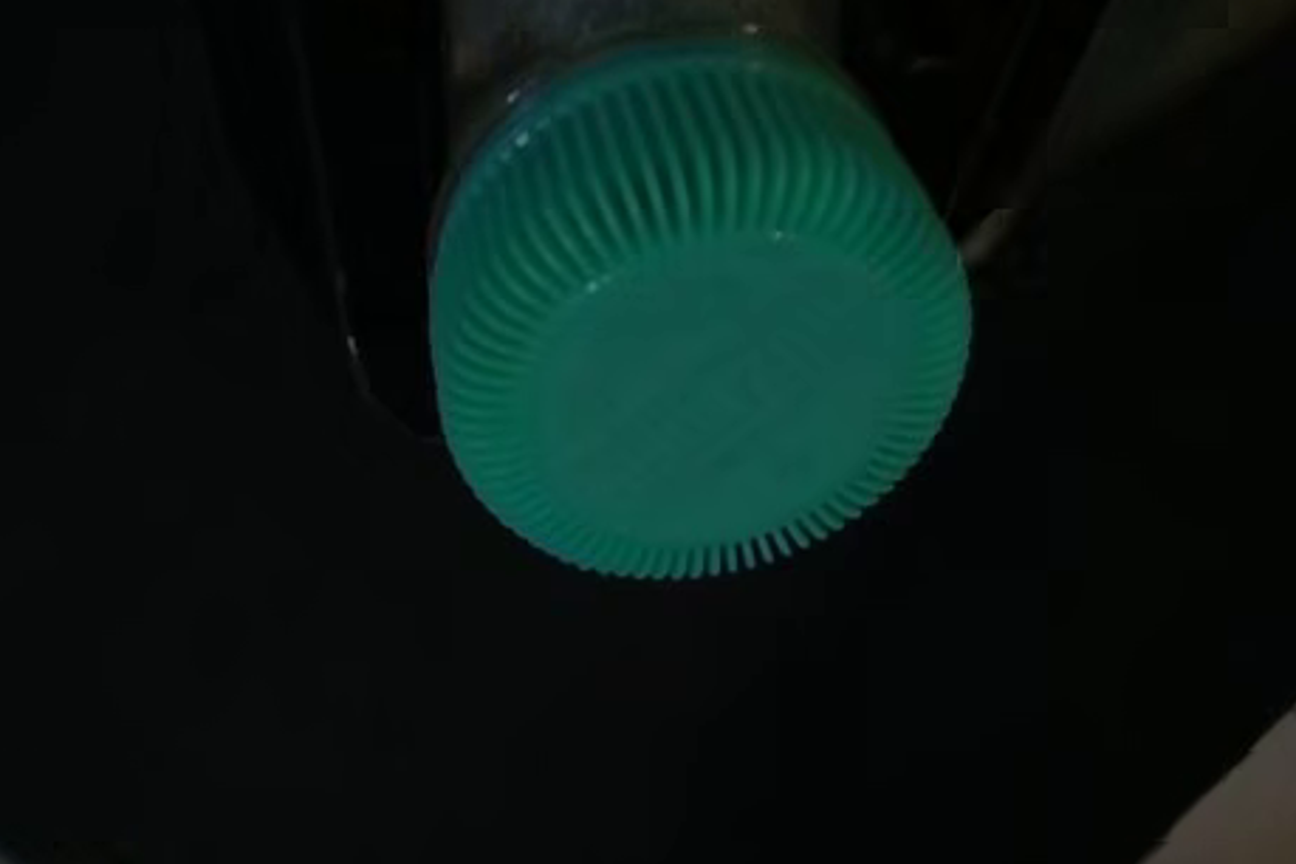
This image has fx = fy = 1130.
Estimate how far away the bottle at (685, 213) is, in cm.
6.9
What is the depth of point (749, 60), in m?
0.06
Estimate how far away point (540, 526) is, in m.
0.08
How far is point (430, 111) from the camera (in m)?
0.07
